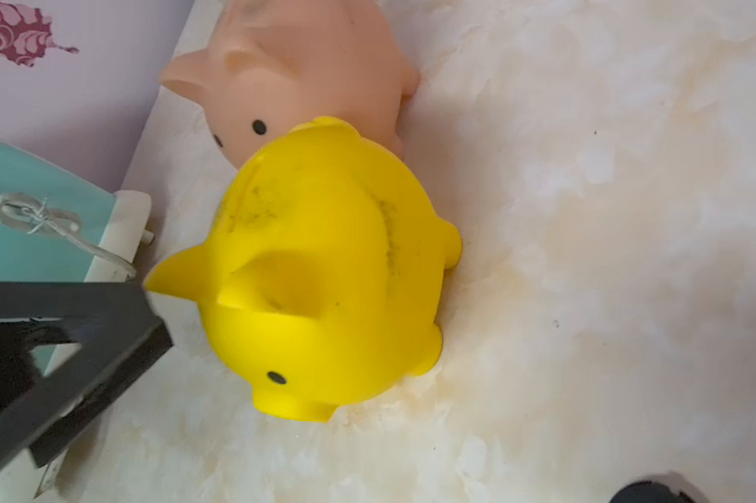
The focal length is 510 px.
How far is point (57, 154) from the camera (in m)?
0.565
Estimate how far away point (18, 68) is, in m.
0.535
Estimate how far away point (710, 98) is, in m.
0.211
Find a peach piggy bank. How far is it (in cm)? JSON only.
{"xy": [304, 56], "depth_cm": 24.8}
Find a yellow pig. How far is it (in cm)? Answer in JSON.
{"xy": [314, 273], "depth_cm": 18.2}
